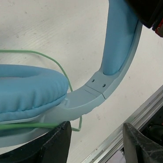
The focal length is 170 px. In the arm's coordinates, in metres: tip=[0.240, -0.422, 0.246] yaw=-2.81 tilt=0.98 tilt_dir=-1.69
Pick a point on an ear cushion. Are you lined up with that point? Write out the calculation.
Ear cushion: pixel (9, 94)
Going straight down, the gripper lands at: (38, 111)
Error right in the picture ≈ -0.067 m
Error up in the picture ≈ 0.026 m
Picture right, in the arm's axes = (cos(yaw), sin(yaw)) = (cos(-2.81), sin(-2.81)) = (-0.946, -0.326)
Picture up, in the arm's axes = (-sin(yaw), cos(yaw)) = (0.326, -0.946)
Move = error right × picture right + error up × picture up = -0.067 × (-0.946, -0.326) + 0.026 × (0.326, -0.946) = (0.072, -0.003) m
New position = tip + move = (0.240, -0.422) + (0.072, -0.003) = (0.312, -0.425) m
Distance to move = √(0.072² + (-0.003)²) = 0.072 m
Lined up (within 0.02 m)? 0.072 ≥ 0.02, so no
